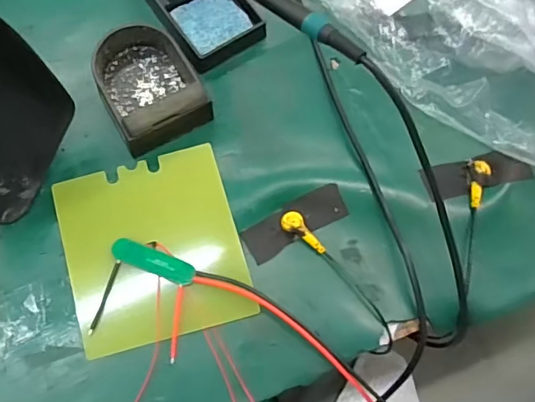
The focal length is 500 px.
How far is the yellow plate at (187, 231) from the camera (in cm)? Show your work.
Edges: (138, 162), (184, 334)
Real size ≈ 13.8 cm
Apparent size = sqrt((184 - 138)^2 + (334 - 162)^2) = 178 px
Distance = focal length * real size / apparent size = 500 * 13.8 / 178 = 38.8 cm
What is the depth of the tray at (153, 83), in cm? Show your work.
Edges: (121, 28), (176, 138)
Real size ≈ 10.1 cm
Apparent size = sqrt((176 - 121)^2 + (138 - 28)^2) = 123 px
Distance = focal length * real size / apparent size = 500 * 10.1 / 123 = 41.1 cm
